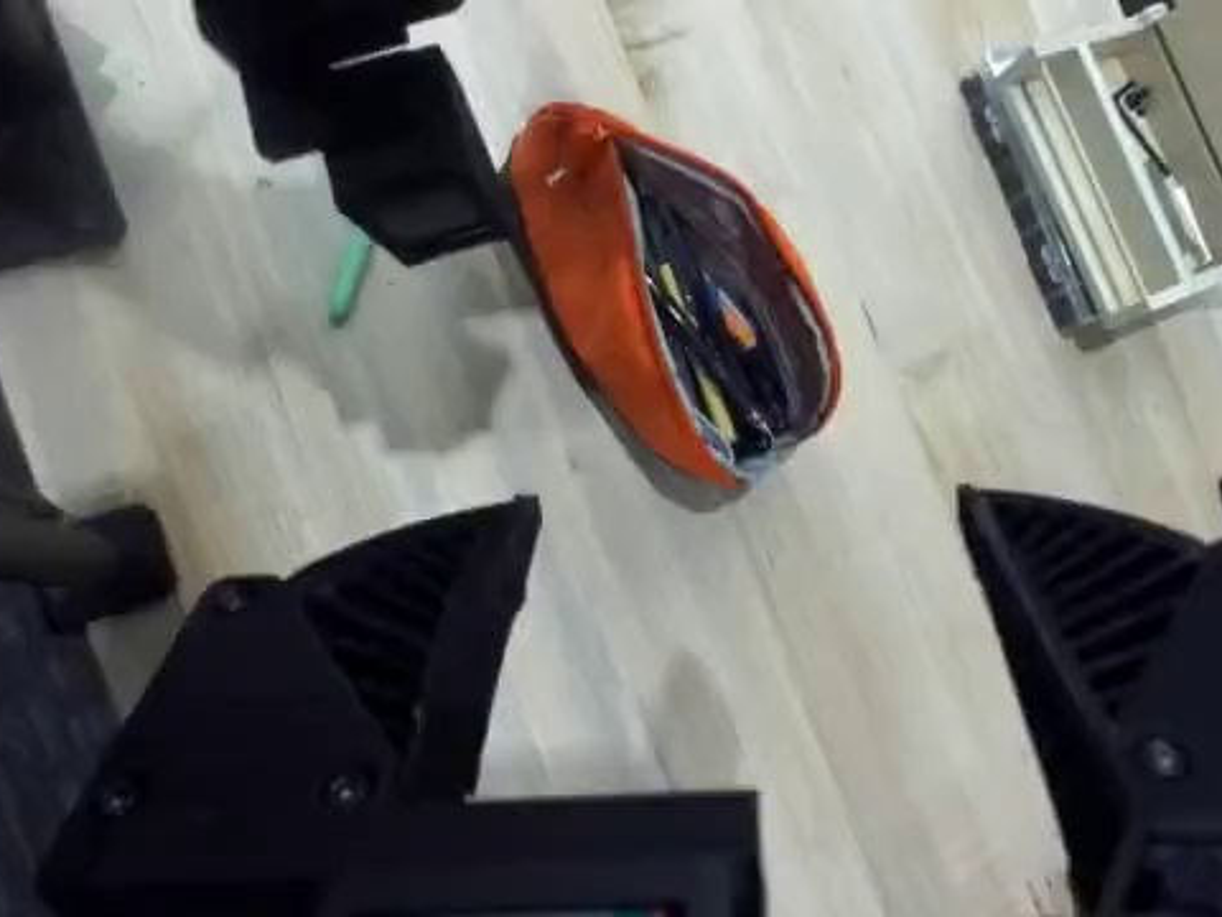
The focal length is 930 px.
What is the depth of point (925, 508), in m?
0.587
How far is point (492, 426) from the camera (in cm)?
50.8
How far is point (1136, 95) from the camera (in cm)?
65.1
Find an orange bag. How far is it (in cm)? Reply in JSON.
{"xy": [619, 194], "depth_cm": 47.3}
